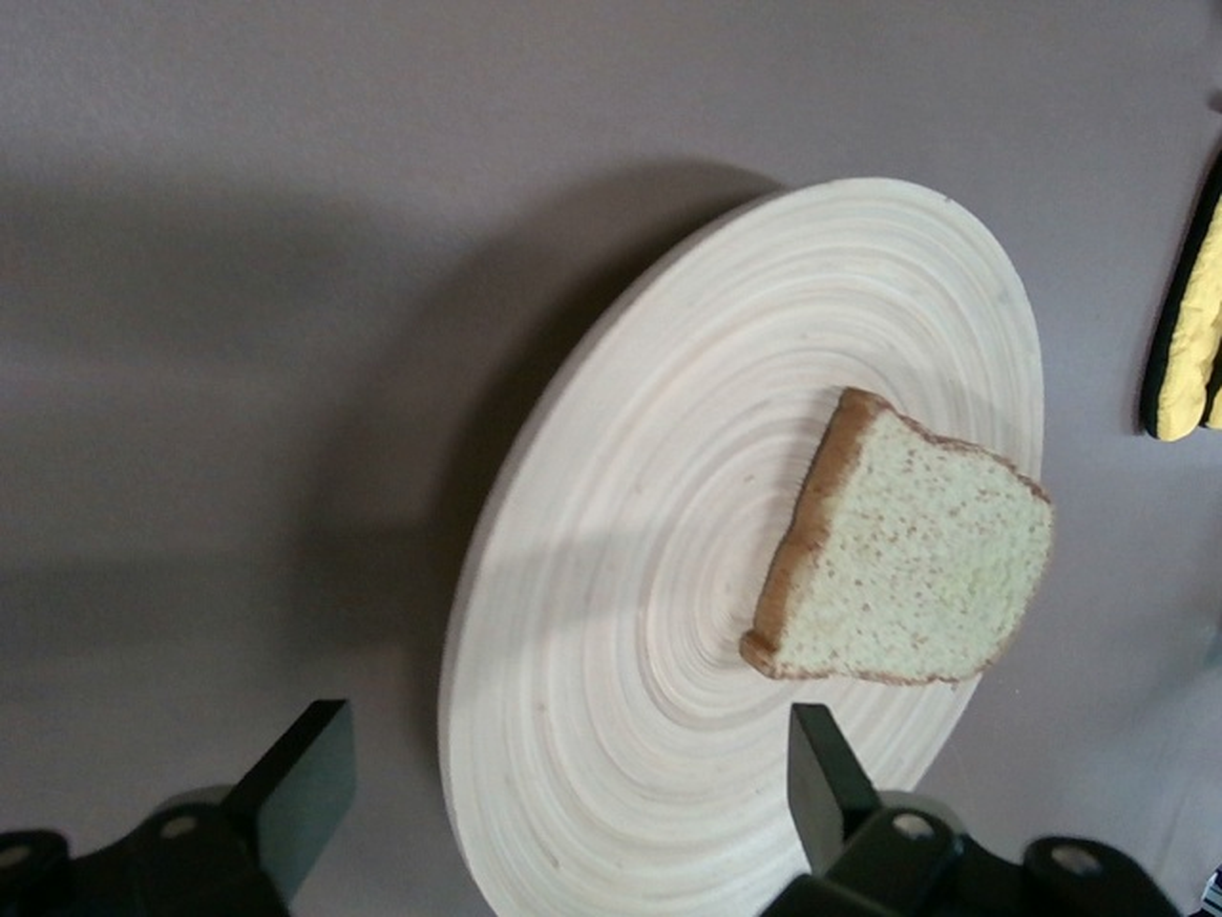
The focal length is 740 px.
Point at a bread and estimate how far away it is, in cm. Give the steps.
Location: (909, 562)
Endpoints: (862, 677), (958, 442)
Apparent span = √((958 − 862)² + (677 − 442)²) = 254 px
Actual span ≈ 10.7 cm
Distance from the camera = focal length × actual span / apparent span = 740 × 10.7 / 254 = 31.2 cm
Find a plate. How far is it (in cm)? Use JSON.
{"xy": [613, 740], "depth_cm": 26.2}
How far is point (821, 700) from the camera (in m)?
0.338
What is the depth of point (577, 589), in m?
0.230
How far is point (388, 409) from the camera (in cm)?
20.0
